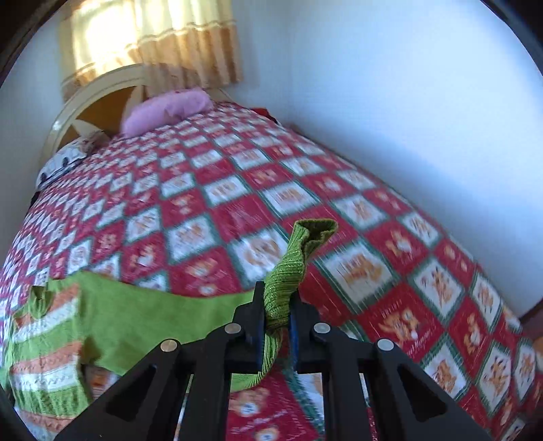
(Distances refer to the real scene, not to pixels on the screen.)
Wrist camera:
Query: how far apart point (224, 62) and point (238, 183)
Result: around 138.3 cm
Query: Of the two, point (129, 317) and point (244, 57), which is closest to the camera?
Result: point (129, 317)
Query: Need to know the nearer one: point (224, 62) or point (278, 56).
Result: point (224, 62)
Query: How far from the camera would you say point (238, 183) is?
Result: around 42.2 cm
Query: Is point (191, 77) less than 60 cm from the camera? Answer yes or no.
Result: no
